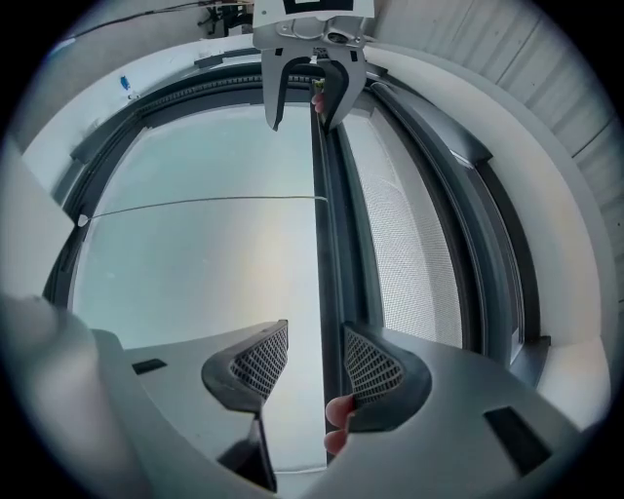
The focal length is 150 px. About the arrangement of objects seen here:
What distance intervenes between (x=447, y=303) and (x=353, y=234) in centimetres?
19.0

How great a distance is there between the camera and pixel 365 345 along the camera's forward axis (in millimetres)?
74

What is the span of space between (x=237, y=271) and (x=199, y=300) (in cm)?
6.1

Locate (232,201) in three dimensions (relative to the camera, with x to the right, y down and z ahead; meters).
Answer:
(-0.120, -0.071, 0.193)

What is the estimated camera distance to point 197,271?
0.512ft

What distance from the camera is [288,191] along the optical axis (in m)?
0.211

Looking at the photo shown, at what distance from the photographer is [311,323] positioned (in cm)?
15.8

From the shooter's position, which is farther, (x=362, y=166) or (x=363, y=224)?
(x=362, y=166)

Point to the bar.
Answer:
[327,235]

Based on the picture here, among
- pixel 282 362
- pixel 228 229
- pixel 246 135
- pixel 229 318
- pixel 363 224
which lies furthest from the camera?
pixel 246 135

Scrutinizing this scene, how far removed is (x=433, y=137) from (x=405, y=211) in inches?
5.45

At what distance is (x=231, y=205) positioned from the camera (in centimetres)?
19.1

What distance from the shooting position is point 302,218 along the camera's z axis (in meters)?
0.199

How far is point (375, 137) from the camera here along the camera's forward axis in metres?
0.299

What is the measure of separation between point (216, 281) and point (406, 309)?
249 millimetres

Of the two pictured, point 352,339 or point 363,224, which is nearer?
point 352,339

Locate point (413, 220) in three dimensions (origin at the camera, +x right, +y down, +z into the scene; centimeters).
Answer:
(17.3, -5.1, 22.6)

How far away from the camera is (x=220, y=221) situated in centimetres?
18.1
